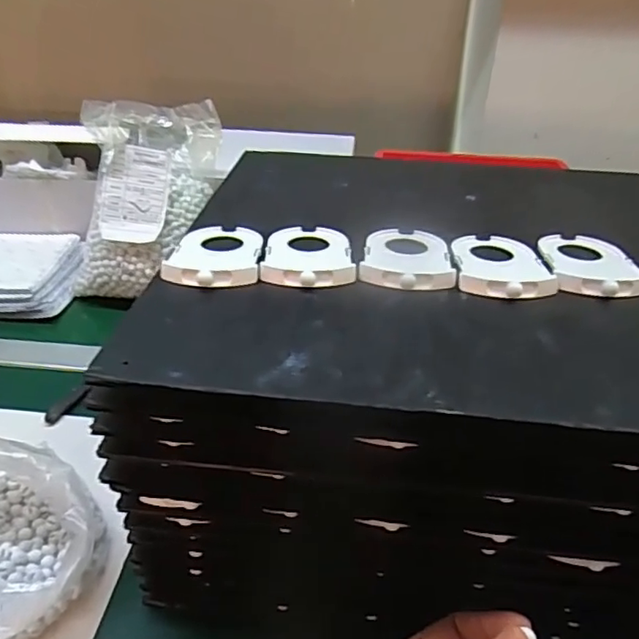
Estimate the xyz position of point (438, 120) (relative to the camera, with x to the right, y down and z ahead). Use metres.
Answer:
(0.330, -0.553, 1.585)

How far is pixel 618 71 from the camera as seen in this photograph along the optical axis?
1.39m

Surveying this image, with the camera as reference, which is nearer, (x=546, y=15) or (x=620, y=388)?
(x=620, y=388)

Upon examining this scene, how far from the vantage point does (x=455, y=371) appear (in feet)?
0.93

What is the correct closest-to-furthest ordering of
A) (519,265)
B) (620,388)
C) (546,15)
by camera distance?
1. (620,388)
2. (519,265)
3. (546,15)

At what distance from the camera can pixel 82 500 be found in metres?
0.39

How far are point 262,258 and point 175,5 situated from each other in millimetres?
1522

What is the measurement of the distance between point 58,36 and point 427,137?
3.524ft

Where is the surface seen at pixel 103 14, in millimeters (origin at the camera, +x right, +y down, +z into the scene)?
(-603, -850, 1595)

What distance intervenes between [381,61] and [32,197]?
3.662ft

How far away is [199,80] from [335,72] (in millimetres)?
418

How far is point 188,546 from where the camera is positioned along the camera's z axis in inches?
13.87

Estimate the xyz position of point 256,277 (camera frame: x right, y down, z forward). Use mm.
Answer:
(-39, -26, 354)

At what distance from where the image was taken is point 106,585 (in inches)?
15.62

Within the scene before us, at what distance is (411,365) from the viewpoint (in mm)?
288

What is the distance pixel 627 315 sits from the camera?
1.119 feet

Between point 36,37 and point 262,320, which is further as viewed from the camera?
point 36,37

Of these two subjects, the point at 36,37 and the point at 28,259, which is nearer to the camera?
the point at 28,259

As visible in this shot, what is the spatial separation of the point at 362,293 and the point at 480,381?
3.86 inches

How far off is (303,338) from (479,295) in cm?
11.4

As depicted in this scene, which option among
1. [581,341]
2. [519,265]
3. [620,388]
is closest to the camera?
[620,388]

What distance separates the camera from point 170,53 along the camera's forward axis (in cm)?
166.4

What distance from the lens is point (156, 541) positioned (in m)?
0.35
